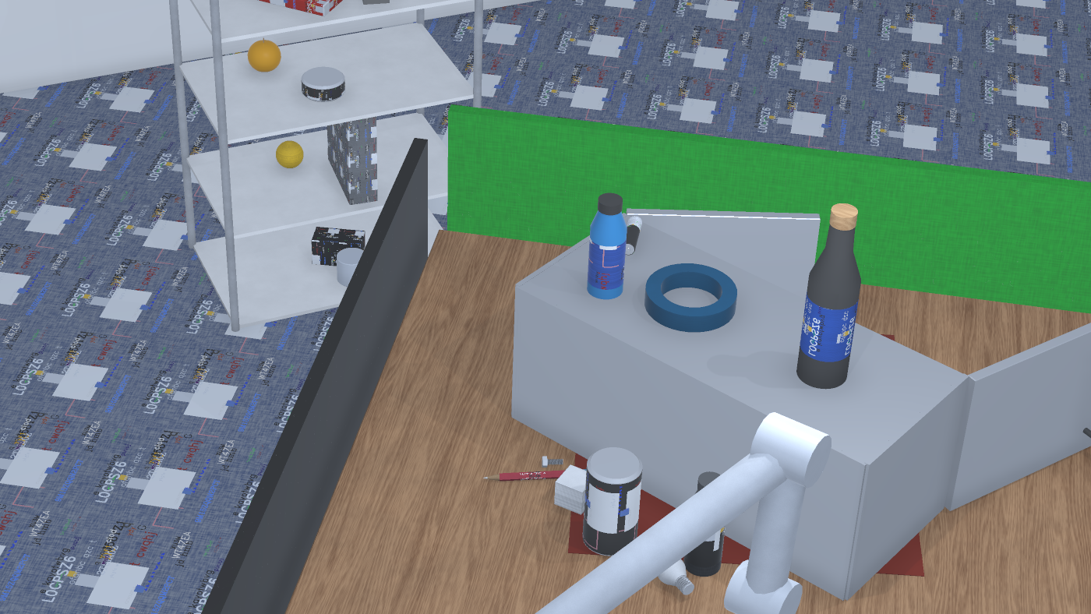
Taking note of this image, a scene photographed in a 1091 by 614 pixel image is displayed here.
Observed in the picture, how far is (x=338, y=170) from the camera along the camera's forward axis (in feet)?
13.943

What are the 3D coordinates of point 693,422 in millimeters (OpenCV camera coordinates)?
(177, 138, 2515)

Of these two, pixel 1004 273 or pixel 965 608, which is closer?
pixel 965 608

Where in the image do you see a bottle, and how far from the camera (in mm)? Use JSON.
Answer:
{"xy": [831, 305], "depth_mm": 2400}

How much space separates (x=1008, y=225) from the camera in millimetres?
3039

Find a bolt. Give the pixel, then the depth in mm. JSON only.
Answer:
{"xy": [551, 461], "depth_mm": 2658}

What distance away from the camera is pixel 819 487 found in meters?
2.423

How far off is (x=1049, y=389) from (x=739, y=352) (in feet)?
1.311

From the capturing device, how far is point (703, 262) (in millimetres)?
2675

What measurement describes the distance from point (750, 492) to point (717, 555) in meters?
0.409

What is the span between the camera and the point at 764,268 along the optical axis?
2.812 m

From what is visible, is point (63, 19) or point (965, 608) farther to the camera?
point (63, 19)

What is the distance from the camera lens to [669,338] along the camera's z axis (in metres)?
2.541

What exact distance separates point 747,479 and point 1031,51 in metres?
3.445

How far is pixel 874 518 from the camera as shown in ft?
8.013

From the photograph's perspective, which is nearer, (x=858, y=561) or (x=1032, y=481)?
(x=858, y=561)

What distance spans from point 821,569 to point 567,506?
325 millimetres

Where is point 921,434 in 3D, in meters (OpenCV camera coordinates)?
(0.439, 0.149, 2.452)

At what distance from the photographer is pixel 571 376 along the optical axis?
2.624 m
